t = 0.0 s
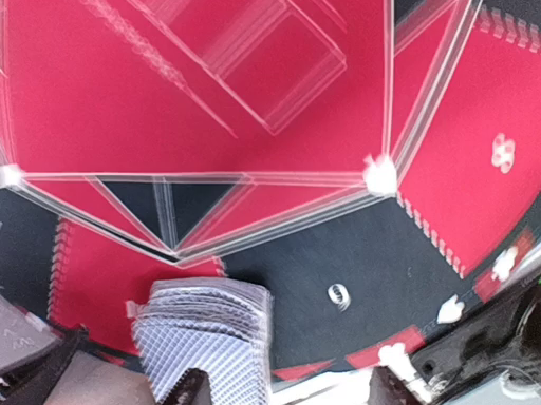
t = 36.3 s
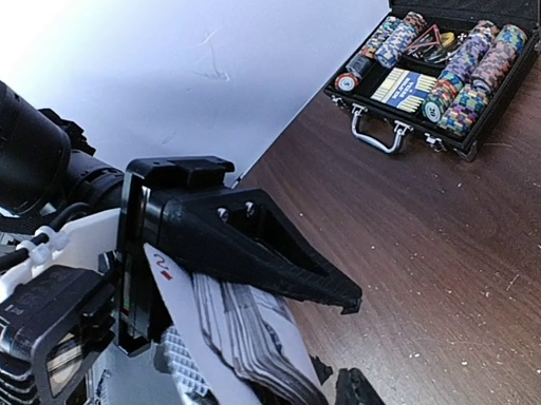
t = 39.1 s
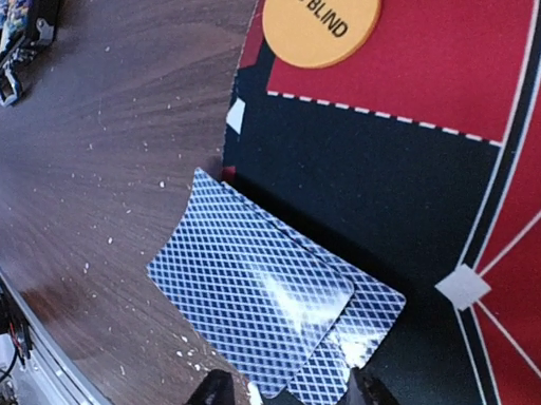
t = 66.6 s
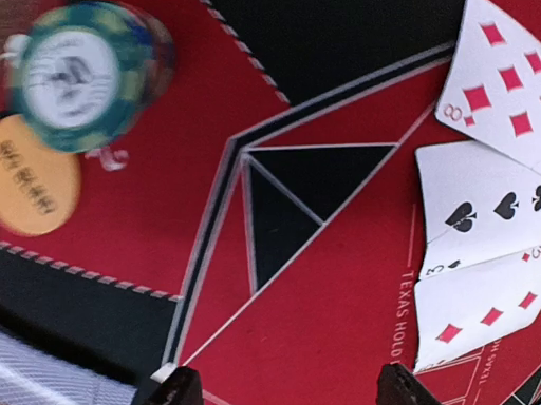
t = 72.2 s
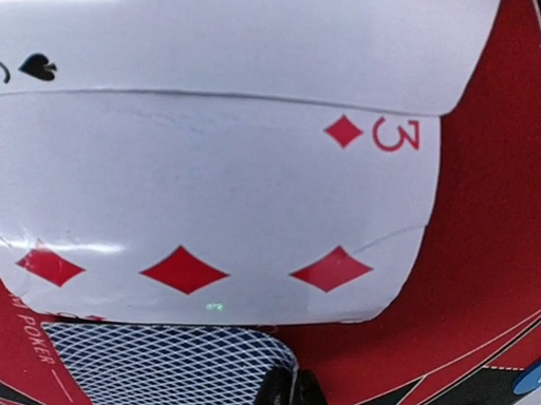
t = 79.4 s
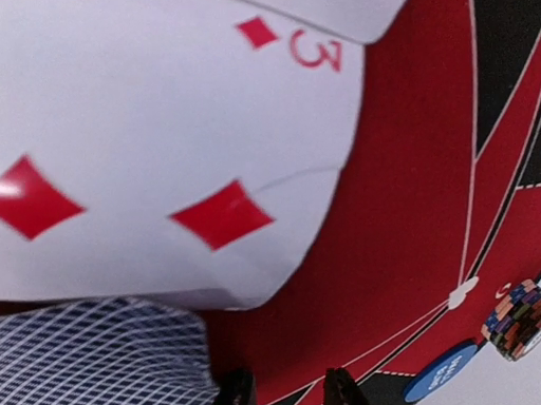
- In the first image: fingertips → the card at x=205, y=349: 79 millimeters
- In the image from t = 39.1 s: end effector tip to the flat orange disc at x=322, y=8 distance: 125 millimeters
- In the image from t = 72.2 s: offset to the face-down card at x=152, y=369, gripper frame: left by 40 millimeters, up by 4 millimeters, forward by 0 millimeters
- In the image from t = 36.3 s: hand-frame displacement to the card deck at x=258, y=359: left by 9 millimeters, up by 7 millimeters, forward by 4 millimeters
